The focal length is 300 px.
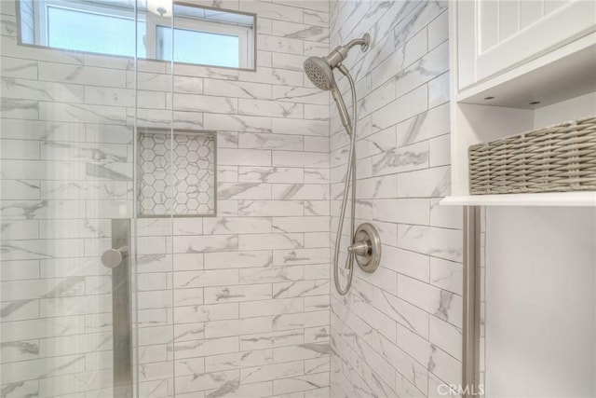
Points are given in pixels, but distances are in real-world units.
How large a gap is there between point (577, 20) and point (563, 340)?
0.57 meters

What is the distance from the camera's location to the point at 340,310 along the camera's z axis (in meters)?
1.55

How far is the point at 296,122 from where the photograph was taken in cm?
166

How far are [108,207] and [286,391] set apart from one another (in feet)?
4.38

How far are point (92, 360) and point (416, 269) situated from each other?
3.37 ft

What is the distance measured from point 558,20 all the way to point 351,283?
1174 millimetres

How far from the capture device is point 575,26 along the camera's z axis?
1.32ft

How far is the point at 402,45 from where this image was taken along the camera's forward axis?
3.35ft

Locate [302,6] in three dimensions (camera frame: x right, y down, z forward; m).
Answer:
(0.02, -1.06, 1.67)

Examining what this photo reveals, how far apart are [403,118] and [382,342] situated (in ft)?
2.69

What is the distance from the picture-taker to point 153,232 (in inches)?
42.5

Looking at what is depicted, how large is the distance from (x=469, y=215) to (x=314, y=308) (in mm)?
1141

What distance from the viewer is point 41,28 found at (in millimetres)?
888

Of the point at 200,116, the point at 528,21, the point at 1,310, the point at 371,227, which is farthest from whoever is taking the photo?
the point at 200,116

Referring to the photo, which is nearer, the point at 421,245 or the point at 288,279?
the point at 421,245

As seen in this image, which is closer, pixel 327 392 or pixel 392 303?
pixel 392 303

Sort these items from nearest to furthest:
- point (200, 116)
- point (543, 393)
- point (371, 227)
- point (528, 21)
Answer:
point (528, 21) < point (543, 393) < point (371, 227) < point (200, 116)

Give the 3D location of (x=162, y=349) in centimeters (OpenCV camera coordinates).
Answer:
(-52, 57, 116)

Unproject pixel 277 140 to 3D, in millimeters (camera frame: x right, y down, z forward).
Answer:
(-113, -315, 1634)

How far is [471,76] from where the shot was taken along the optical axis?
0.59 metres

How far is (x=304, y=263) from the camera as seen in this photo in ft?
5.48

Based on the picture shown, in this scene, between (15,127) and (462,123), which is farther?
(15,127)

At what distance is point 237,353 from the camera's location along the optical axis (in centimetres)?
158
